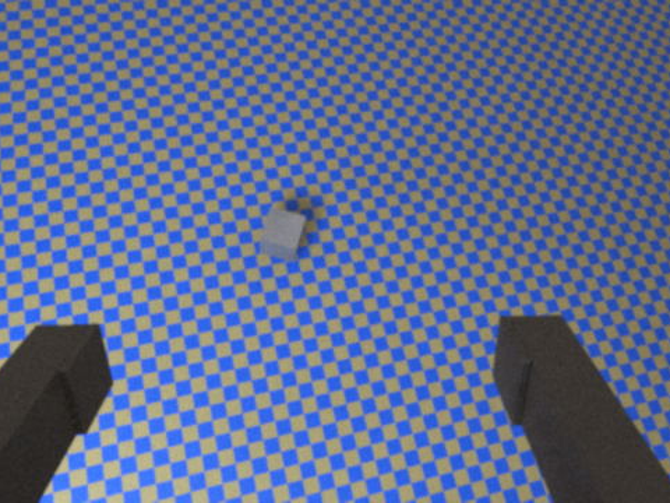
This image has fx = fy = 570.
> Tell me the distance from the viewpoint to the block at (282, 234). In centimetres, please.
37.9 cm
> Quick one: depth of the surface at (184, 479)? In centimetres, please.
34.1 cm
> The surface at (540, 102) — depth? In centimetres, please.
47.8 cm
